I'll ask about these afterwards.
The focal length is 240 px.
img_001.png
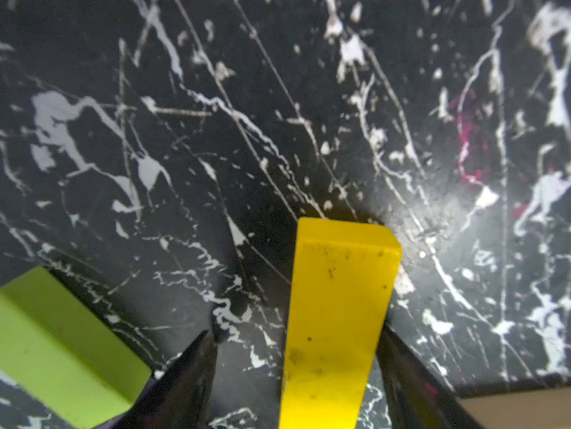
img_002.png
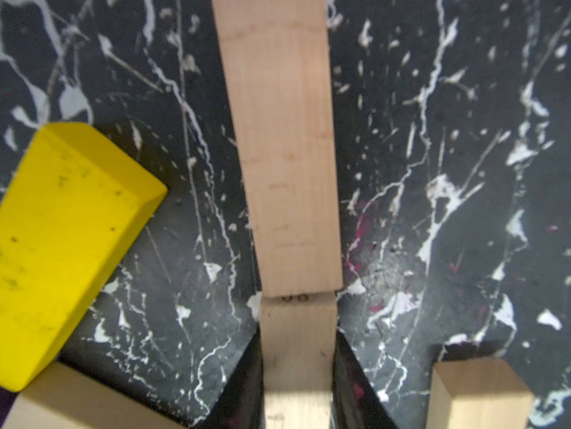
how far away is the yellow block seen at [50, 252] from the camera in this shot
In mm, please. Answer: I'd say 73 millimetres.
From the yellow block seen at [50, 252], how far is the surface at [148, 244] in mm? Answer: About 24 millimetres.
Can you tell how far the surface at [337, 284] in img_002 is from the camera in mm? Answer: It's about 71 millimetres away.
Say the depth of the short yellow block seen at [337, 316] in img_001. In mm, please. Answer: Around 73 millimetres.
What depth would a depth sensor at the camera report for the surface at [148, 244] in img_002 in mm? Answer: The camera is 87 millimetres from the surface at [148, 244] in img_002.
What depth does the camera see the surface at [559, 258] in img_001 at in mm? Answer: Approximately 75 millimetres.
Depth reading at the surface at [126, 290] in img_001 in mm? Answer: Roughly 97 millimetres from the viewpoint.
